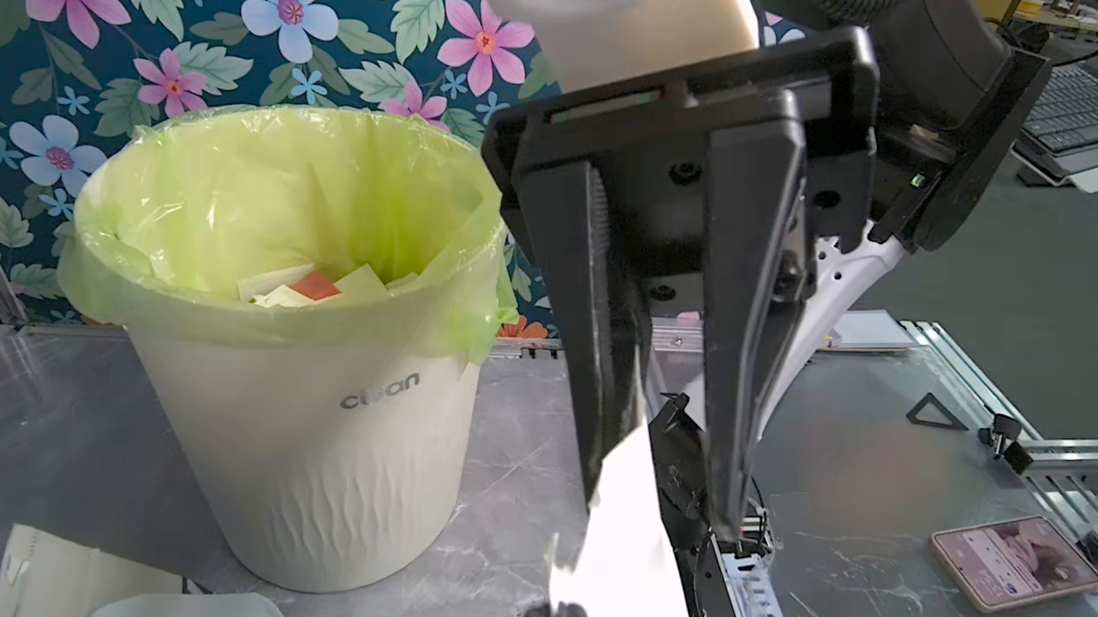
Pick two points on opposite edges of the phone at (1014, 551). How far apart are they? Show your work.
True span ≈ 9.1 cm
Edges: (1009, 520), (1024, 605)
Span in pixels = √((1024 - 1009)² + (605 - 520)²) = 86 px
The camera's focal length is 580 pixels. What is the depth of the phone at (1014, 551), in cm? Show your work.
Depth = focal length × true span / span in pixels = 580 × 9.1 / 86 = 61.4 cm
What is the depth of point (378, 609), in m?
0.485
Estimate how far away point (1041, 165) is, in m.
0.555
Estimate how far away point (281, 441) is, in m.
0.357
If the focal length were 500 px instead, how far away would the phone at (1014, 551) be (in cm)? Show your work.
Depth = focal length × true span / span in pixels = 500 × 9.1 / 86 = 52.9 cm
